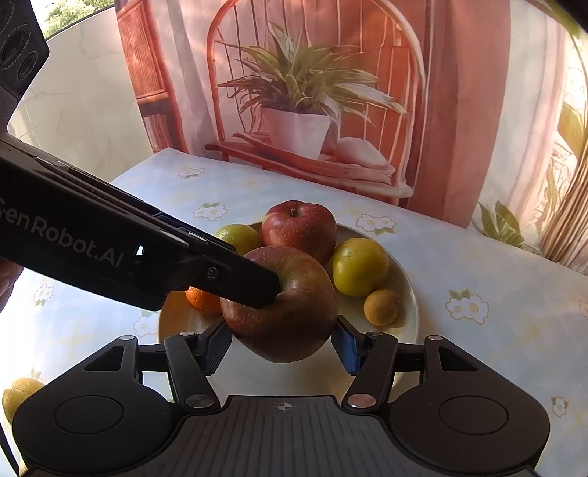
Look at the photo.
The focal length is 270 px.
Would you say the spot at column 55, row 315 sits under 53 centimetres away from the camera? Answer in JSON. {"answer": true}
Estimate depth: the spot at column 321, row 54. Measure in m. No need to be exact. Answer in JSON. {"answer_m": 0.32}
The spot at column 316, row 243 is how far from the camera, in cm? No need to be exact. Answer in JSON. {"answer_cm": 20}
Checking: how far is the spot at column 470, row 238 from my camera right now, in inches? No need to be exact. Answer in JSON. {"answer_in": 10}
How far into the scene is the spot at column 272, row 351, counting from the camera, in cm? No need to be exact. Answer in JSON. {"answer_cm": 11}
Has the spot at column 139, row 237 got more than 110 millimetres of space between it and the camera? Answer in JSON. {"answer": false}
